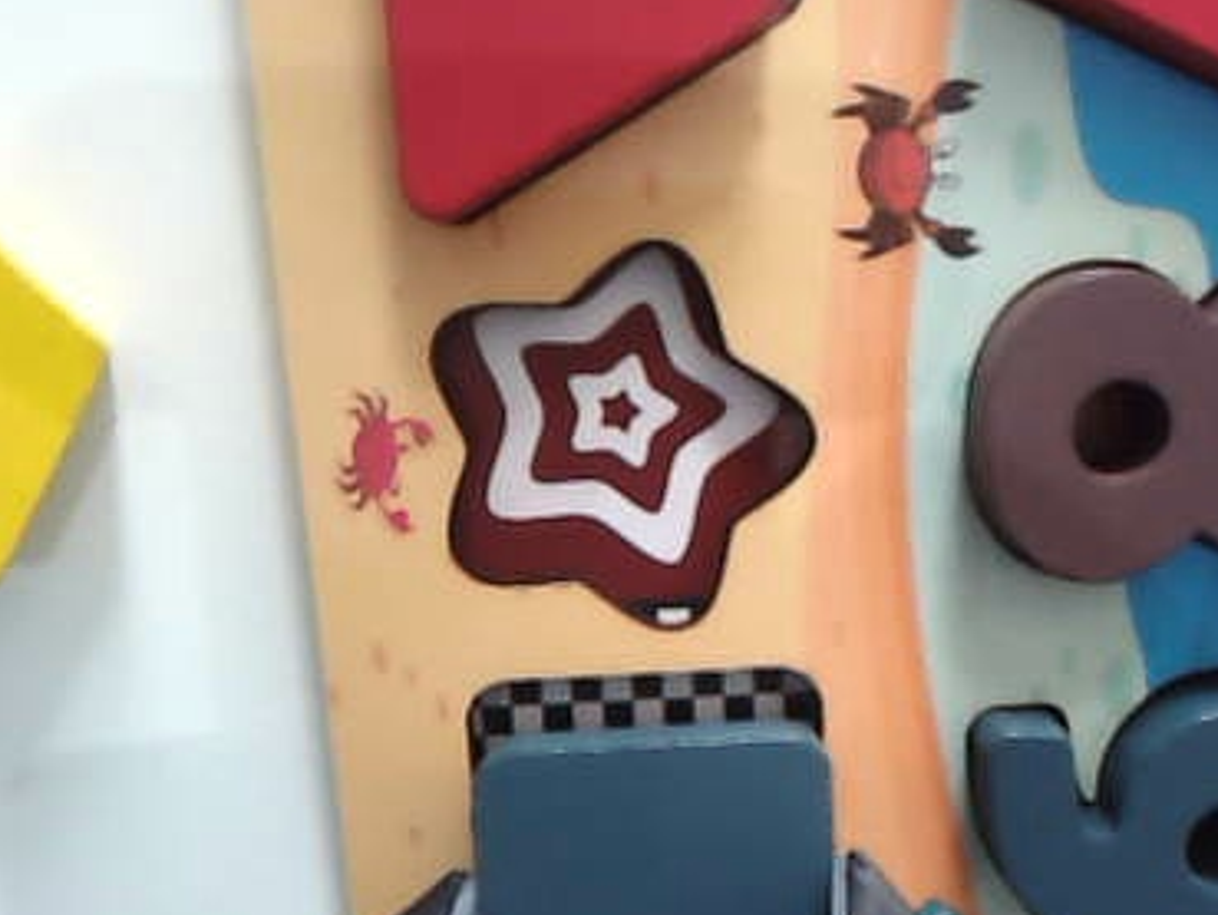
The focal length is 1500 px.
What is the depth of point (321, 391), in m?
0.134
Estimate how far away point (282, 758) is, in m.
0.143
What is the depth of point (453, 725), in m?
0.142
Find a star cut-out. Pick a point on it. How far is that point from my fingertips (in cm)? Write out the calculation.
Where the fingertips would meet: at (655, 909), depth: about 13.7 cm
Star cut-out: at (569, 497), depth: about 14.1 cm
Forward = object depth - fingertip depth = 14.1 - 13.7 = 0.4 cm
Right of the fingertips: about -0.8 cm
Down from the fingertips: about -3.8 cm
Total distance = sqrt(forward^2 + right^2 + down^2) = sqrt(0.4^2 + (-0.8)^2 + (-3.8)^2) = 3.9 cm
